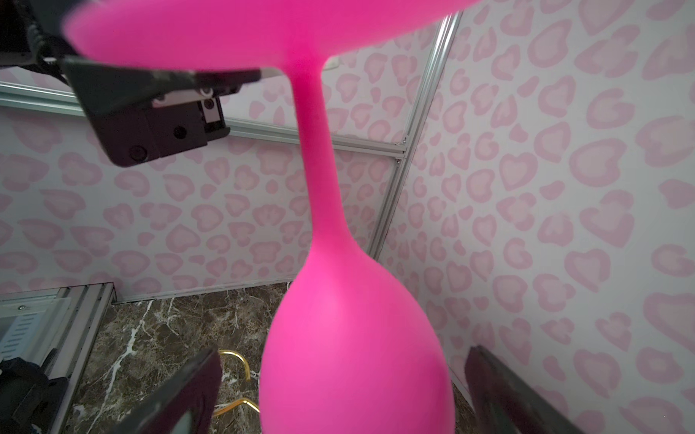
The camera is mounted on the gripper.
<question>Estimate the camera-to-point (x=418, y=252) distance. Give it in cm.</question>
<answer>It's 75.6 cm away.</answer>
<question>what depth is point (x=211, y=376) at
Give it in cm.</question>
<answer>8.7 cm, roughly.</answer>
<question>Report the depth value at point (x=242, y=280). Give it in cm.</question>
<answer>75.8 cm, roughly.</answer>
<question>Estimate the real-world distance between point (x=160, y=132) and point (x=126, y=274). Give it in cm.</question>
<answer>I'd say 65.9 cm.</answer>
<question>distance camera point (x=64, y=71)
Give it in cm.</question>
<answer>The camera is 9.4 cm from point (x=64, y=71).</answer>
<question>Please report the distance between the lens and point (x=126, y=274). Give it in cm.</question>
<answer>About 60.2 cm.</answer>
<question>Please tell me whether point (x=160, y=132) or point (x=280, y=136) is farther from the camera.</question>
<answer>The more distant is point (x=280, y=136).</answer>
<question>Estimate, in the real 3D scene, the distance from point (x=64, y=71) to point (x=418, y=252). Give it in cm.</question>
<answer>That's roughly 74.8 cm.</answer>
